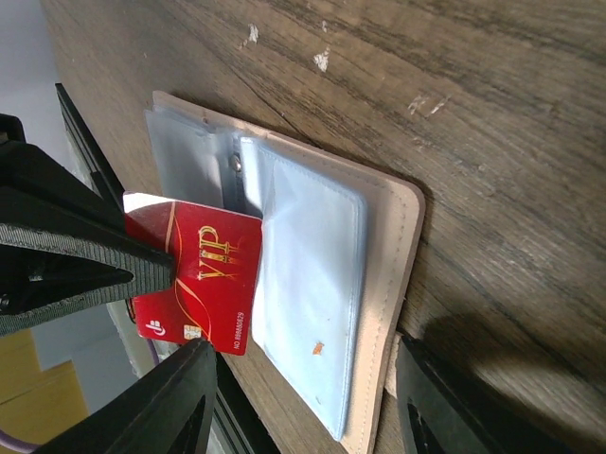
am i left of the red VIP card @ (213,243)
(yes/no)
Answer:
No.
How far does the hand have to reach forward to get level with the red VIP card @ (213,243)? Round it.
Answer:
6 centimetres from the fingertips.
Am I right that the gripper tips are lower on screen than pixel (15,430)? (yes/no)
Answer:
No.
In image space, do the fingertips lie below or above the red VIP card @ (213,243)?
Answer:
The fingertips appear below the red VIP card @ (213,243) in the image.
